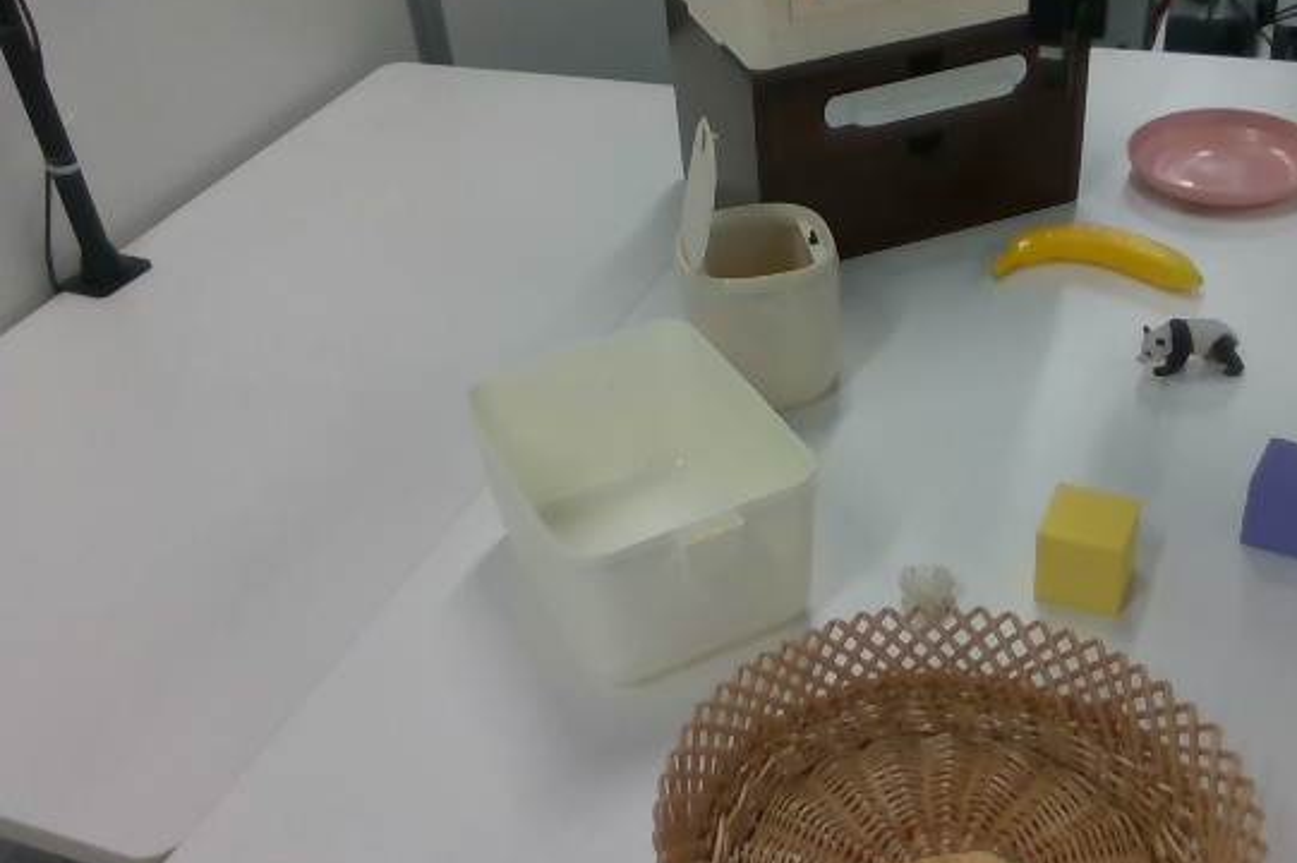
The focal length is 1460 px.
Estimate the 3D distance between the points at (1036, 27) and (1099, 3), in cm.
11.4
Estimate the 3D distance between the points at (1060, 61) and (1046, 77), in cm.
1.8
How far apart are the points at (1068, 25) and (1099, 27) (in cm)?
10.1
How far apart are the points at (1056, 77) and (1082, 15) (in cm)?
9.7
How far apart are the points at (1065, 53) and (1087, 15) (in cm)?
9.1
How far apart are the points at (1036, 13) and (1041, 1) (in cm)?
1.1
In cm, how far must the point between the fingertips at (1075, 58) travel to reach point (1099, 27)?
4.2
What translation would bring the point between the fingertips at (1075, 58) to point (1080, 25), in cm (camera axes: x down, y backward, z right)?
-3.3, -2.6, 0.9
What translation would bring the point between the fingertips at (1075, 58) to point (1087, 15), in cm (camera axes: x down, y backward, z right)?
-3.8, -1.9, 1.3
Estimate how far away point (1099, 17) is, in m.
1.131
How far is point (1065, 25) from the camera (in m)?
1.032
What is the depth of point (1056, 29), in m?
1.030
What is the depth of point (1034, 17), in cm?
103.2
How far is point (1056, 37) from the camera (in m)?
1.032
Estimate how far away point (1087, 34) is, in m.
1.144
